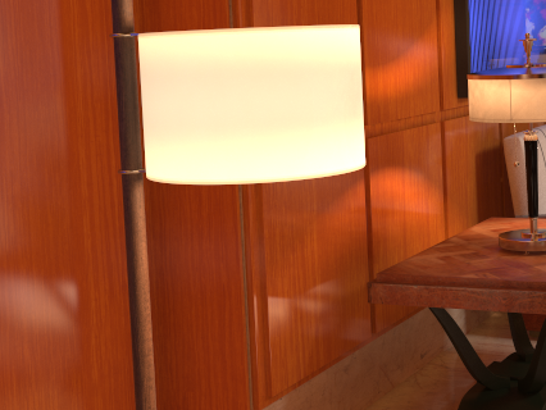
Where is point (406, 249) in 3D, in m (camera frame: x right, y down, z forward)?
(0.55, 0.18, 4.62)

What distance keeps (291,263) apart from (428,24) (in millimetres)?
1509

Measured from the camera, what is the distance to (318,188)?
394 cm

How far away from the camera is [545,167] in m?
5.35

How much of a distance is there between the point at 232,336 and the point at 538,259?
115 cm

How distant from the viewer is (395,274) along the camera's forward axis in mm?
3909

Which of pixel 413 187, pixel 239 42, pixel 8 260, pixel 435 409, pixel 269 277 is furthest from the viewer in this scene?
pixel 413 187

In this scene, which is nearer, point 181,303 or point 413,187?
point 181,303

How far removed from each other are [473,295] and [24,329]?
1.43 meters

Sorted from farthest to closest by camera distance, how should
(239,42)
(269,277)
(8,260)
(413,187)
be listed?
(413,187) → (269,277) → (8,260) → (239,42)

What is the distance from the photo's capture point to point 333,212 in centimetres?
404

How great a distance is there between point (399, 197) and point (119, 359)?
4.70 feet

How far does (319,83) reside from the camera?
4.71 feet

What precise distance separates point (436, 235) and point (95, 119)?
1932 mm

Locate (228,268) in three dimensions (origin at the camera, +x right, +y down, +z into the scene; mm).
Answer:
(-135, 197, 3617)

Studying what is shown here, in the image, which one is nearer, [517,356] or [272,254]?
[272,254]

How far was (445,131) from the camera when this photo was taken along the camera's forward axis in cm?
497

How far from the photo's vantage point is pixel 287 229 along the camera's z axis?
3755 millimetres

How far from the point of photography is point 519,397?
4116mm

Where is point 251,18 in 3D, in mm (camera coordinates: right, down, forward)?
(-66, -581, 3532)

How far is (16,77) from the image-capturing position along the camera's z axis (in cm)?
318

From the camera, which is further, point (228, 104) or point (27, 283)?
point (27, 283)

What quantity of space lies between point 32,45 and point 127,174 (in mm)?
1699
